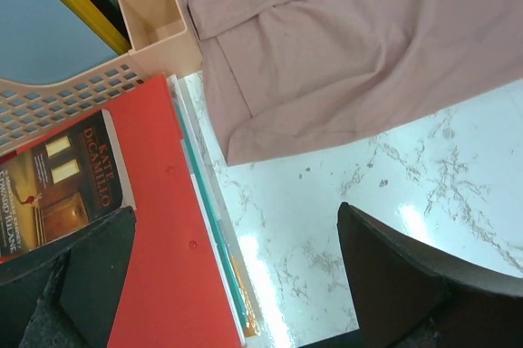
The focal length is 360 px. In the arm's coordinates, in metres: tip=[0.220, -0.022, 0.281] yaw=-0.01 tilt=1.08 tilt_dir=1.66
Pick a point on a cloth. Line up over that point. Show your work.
Cloth: at (333, 46)
Going straight down, the gripper lands at: (280, 229)
Gap right in the image ≈ 0.073 m
Gap up in the image ≈ 0.220 m
Image right, in the arm's axes = (cos(yaw), sin(yaw)) = (cos(-0.01), sin(-0.01)) = (1.000, -0.010)
Image up, in the arm's axes = (-sin(yaw), cos(yaw)) = (0.010, 1.000)
Move = gap right × image right + gap up × image up = 0.073 × (1.000, -0.010) + 0.220 × (0.010, 1.000) = (0.075, 0.219) m
New position = tip + move = (0.220, -0.022) + (0.075, 0.219) = (0.295, 0.197) m
Length of the move = √(0.075² + 0.219²) = 0.231 m
Lined up already (within 0.02 m)? 0.231 ≥ 0.02, so no
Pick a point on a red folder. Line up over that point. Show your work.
Red folder: at (175, 318)
Going straight down, the gripper lands at: (280, 229)
Gap right in the image ≈ -0.112 m
Gap up in the image ≈ -0.095 m
Image right, in the arm's axes = (cos(yaw), sin(yaw)) = (cos(-0.01), sin(-0.01)) = (1.000, -0.010)
Image up, in the arm's axes = (-sin(yaw), cos(yaw)) = (0.010, 1.000)
Move = gap right × image right + gap up × image up = -0.112 × (1.000, -0.010) + (-0.095) × (0.010, 1.000) = (-0.113, -0.094) m
New position = tip + move = (0.220, -0.022) + (-0.113, -0.094) = (0.107, -0.116) m
Length of the move = √((-0.113)² + (-0.094)²) = 0.147 m
Lined up already (within 0.02 m)? 0.147 ≥ 0.02, so no
